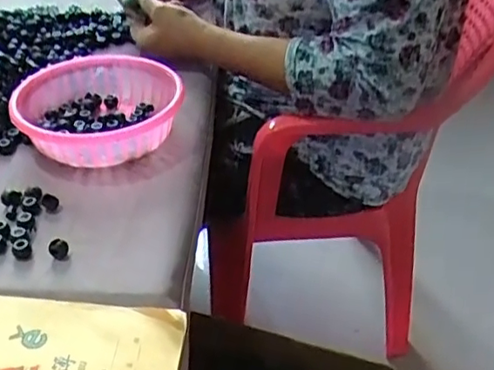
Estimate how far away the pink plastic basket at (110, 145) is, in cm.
60.8
